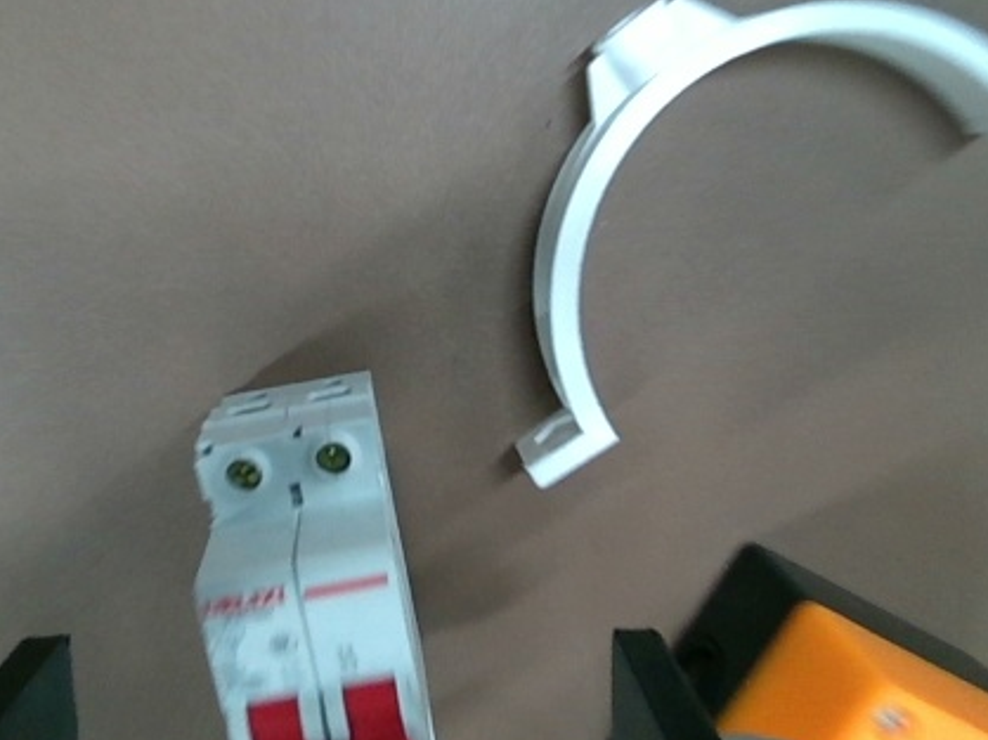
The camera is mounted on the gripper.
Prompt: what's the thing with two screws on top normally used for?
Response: it's a circuit breaker, used to cut off the power if a circuit gets overloaded or shorts out.

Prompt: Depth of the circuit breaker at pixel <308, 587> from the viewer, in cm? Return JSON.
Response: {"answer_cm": 16.0}

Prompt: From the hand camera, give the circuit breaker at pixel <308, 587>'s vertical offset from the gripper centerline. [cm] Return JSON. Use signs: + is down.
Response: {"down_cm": -1.2}

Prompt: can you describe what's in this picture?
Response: a white two-switch circuit breaker with red levers sits on a plain brownish surface, with a curved white plastic clip at the upper right. an orange and black object pokes in at the bottom right corner, and dark gripper tips show along the bottom edge.

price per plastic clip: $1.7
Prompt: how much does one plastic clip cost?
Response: one plastic clip costs $1.7.

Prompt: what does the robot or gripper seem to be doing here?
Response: probably reaching for something on the surface

